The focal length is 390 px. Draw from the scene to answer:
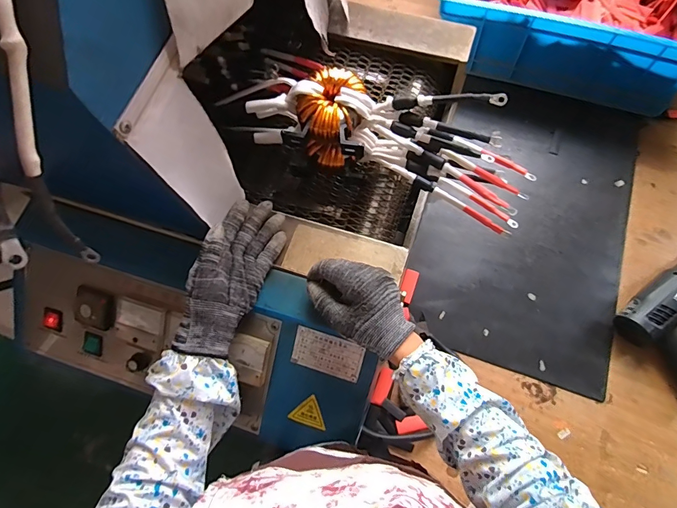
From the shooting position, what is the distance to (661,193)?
27.45 inches

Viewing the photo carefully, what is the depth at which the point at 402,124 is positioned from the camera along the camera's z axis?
1.473 feet

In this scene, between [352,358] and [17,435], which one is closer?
[352,358]

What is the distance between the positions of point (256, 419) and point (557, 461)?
34.3 centimetres

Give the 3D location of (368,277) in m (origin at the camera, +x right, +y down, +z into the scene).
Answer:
(0.032, 0.025, 0.400)

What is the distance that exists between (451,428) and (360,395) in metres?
0.124

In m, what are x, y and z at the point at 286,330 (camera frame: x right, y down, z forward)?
(-0.060, 0.091, 0.463)

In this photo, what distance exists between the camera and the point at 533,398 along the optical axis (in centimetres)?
61.2

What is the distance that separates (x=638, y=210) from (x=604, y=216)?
0.218 feet

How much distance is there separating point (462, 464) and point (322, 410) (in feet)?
0.584

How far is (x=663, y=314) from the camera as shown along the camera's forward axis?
573 millimetres

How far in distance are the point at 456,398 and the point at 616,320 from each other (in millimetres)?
430

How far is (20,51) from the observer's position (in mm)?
229

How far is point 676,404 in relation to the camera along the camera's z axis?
58.3 centimetres

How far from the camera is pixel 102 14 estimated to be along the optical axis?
0.257 m

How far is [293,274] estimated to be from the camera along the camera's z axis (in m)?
0.477

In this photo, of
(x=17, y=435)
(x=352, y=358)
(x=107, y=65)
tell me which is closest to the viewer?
(x=107, y=65)

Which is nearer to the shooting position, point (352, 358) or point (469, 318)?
point (352, 358)

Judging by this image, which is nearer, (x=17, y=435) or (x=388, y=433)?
(x=388, y=433)

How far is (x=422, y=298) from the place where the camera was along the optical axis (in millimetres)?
685

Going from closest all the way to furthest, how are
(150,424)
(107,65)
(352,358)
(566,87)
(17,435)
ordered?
(107,65)
(150,424)
(352,358)
(566,87)
(17,435)

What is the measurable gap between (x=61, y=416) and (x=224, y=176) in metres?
1.358

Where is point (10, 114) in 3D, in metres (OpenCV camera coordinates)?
(-0.186, -0.080, 0.234)
